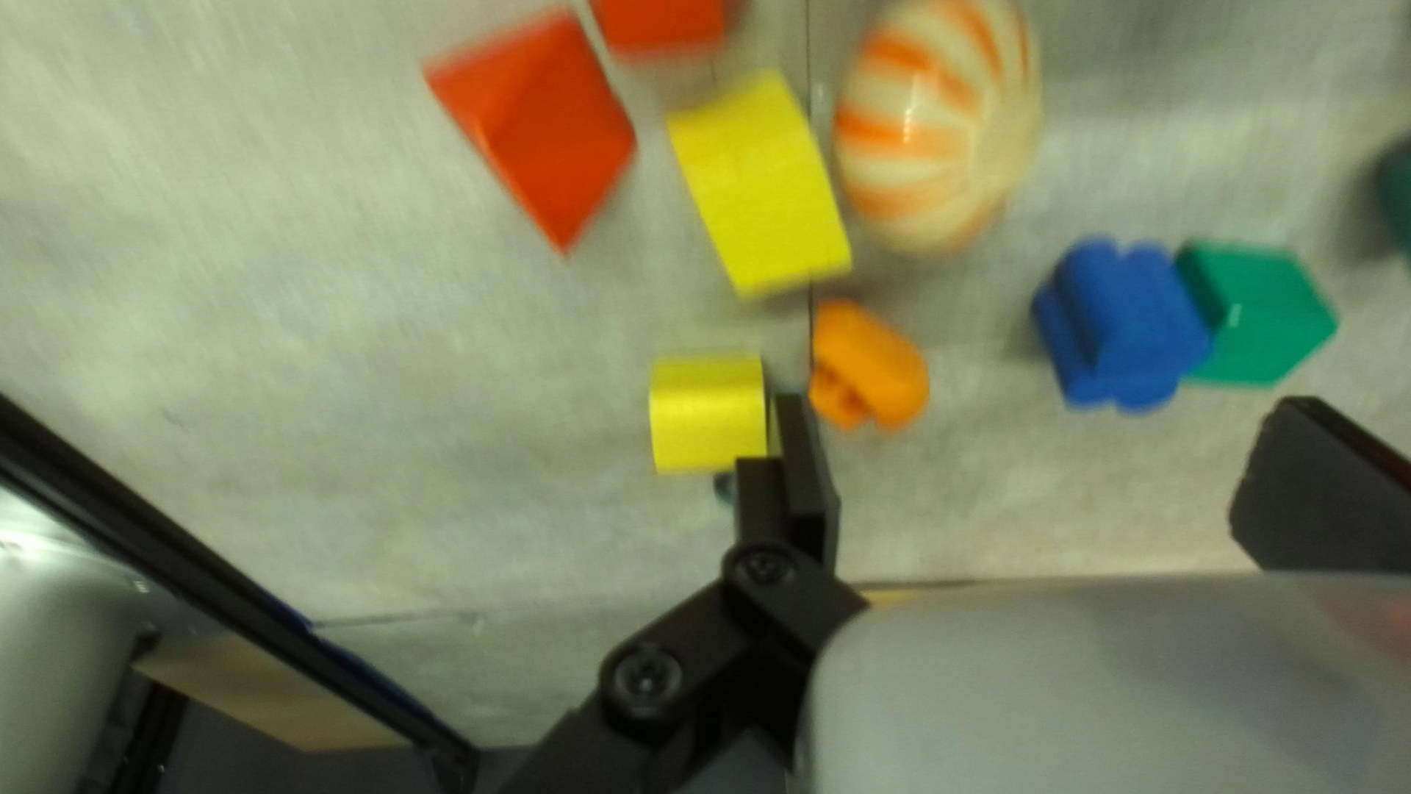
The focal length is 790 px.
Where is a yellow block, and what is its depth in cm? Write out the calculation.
Location: (741, 139)
Edge pixels: (723, 97), (802, 283)
Span in pixels = √((802 - 723)² + (283 - 97)²) = 202 px
Real span ≈ 5.2 cm
Distance = focal length · real span / span in pixels = 790 · 5.2 / 202 = 20.3 cm
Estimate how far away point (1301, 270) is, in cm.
25.4
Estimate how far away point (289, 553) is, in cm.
40.7
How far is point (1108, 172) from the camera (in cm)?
23.3
